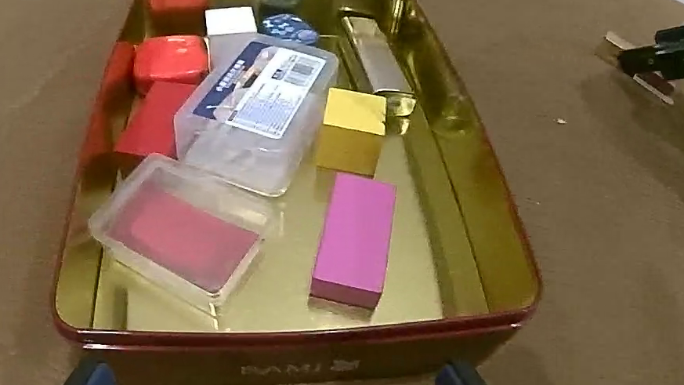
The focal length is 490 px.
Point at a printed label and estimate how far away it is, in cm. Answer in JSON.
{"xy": [255, 103], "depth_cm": 22.1}
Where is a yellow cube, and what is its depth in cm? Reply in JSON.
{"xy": [352, 130], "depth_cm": 22.4}
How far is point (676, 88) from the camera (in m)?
0.311
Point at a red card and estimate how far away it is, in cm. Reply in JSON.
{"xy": [181, 234], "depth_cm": 19.3}
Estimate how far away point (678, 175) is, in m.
0.260
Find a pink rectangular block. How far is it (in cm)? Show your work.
Pixel: (352, 241)
Opposite edges: (342, 304), (368, 178)
Size in the image = √((368 - 342)² + (304 - 178)²) = 129 px
Real size ≈ 5.7 cm
Depth = focal length · real size / size in the image = 490 · 5.7 / 129 = 21.7 cm
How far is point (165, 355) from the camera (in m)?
0.149
